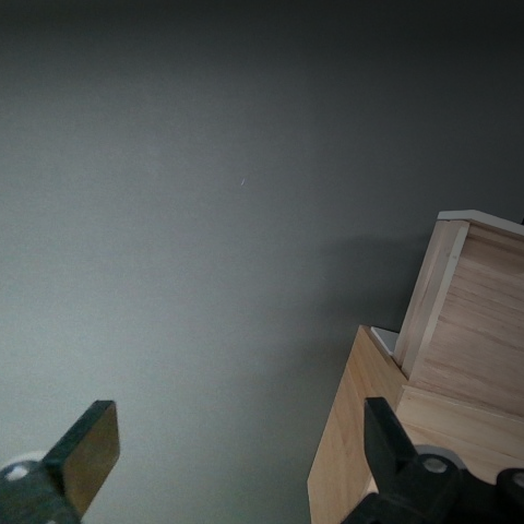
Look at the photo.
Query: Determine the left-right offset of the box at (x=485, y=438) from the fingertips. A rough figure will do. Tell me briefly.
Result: Just about 8in to the right.
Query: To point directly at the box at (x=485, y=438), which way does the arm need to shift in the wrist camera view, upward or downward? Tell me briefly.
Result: Down from the camera's view.
